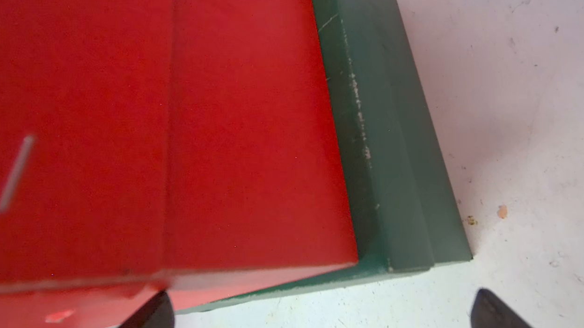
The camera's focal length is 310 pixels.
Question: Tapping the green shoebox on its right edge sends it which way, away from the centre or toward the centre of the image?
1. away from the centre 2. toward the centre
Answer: 2

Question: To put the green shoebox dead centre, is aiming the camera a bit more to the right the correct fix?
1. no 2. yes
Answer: 2

